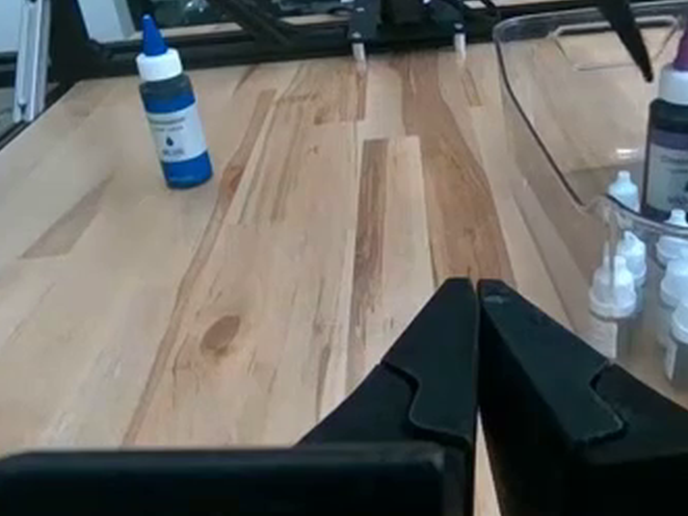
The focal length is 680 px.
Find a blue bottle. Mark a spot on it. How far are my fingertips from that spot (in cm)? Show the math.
Where the fingertips would meet: pixel (483, 305), depth ≈ 10.9 cm
Blue bottle: pixel (167, 86), depth ≈ 45.1 cm
Ahead = object depth - fingertip depth = 45.1 - 10.9 = 34.2 cm
Right of the fingertips ≈ -17.9 cm
Down from the fingertips ≈ -8.8 cm
Distance = √(ahead² + right² + down²) = √(34.2² + (-17.9)² + (-8.8)²) = 39.6 cm
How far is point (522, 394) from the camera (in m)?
0.074
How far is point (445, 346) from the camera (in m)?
0.079
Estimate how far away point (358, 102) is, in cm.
60.8
